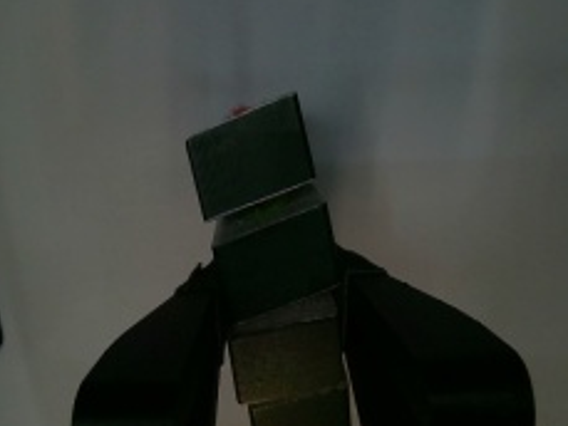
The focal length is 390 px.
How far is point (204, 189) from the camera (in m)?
0.117
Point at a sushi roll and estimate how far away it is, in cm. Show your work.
Pixel: (254, 162)
Edge pixels: (194, 179), (305, 136)
Apparent size = √((305 − 194)² + (179 − 136)²) = 119 px
Actual size ≈ 3.4 cm
Depth = focal length × actual size / apparent size = 390 × 3.4 / 119 = 11.1 cm
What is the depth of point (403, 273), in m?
0.176
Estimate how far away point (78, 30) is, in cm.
17.4
